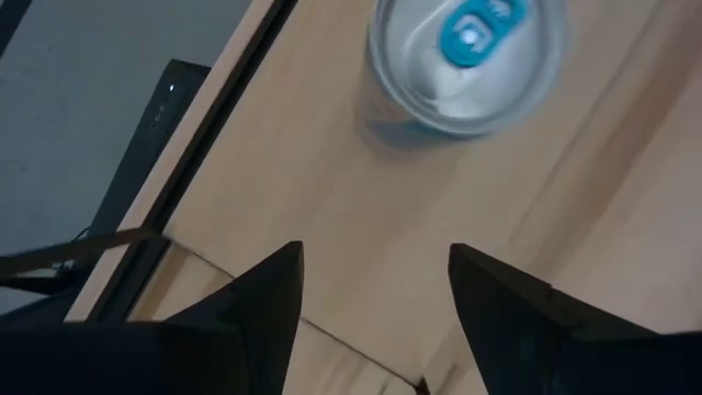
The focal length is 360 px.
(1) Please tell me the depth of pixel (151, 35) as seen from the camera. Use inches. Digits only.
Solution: 42.4
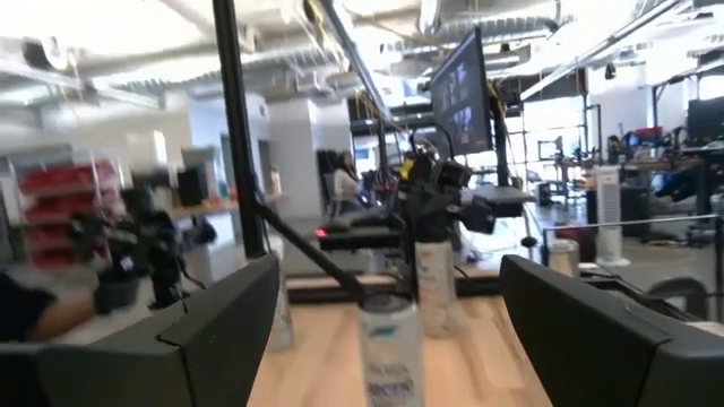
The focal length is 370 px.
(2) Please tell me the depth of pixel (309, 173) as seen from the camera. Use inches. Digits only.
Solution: 210.2
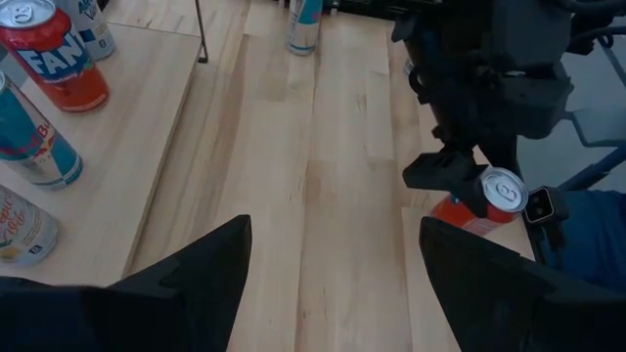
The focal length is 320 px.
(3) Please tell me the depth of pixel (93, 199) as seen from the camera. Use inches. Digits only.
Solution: 13.6
